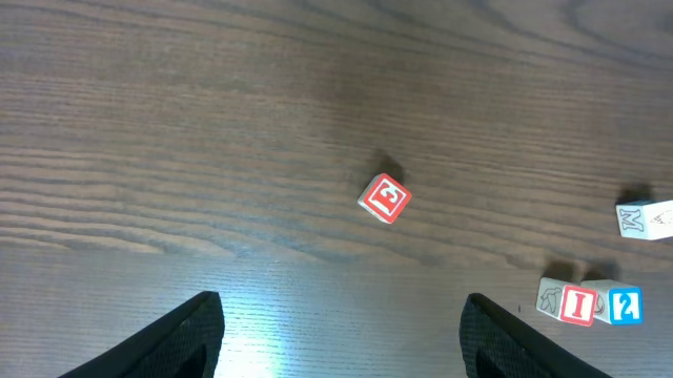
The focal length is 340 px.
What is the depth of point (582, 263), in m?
0.314
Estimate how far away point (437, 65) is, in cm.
31.1
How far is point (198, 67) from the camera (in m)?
0.294
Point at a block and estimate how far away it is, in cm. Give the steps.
Location: (384, 198)
Endpoints: (372, 214), (397, 181)
Apparent span = sqrt((397 - 372)^2 + (214 - 181)^2) = 41 px
True span: about 3.3 cm
Distance = focal length * true span / apparent span = 340 * 3.3 / 41 = 27.4 cm
